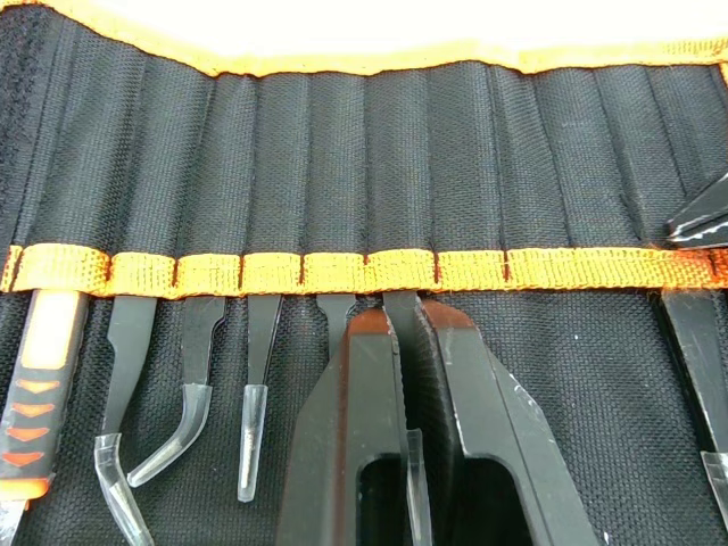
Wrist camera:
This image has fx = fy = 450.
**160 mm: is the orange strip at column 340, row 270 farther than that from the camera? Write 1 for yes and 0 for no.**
0

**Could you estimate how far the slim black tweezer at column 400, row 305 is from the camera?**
103 mm

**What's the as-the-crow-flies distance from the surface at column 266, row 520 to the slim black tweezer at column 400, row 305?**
52 mm

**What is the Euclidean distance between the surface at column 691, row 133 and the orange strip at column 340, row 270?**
101 mm

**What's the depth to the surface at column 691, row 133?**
118 mm

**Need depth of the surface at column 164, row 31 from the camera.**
128 mm

